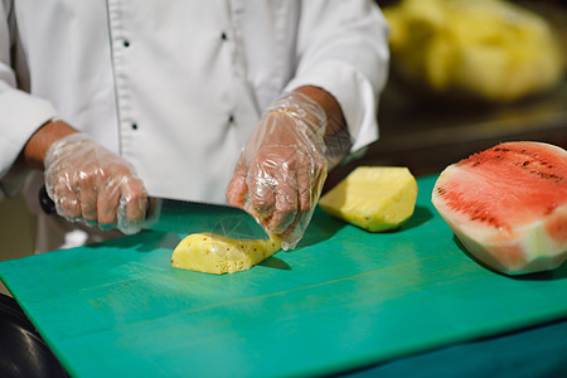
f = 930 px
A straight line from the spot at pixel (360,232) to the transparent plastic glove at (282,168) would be 0.14 m long.
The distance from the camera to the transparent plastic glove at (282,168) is 1.09 m.
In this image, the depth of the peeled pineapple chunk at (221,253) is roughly 1.05 m.
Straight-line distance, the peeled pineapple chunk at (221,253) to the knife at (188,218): 0.09 m.
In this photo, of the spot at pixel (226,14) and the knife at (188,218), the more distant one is the spot at pixel (226,14).
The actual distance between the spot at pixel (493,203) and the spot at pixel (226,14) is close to 0.48 m.
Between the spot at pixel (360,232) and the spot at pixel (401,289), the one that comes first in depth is the spot at pixel (401,289).
